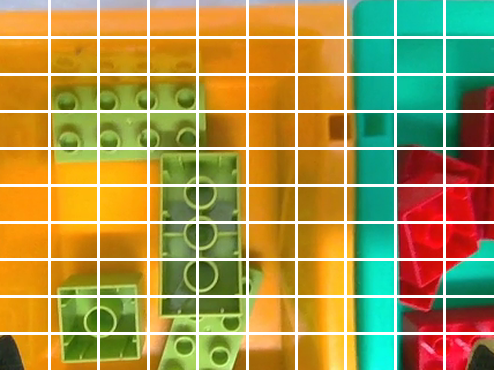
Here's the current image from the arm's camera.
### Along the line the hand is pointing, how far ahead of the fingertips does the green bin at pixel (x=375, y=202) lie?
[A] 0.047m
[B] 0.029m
A

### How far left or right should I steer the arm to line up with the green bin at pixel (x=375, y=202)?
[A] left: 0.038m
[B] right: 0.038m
B

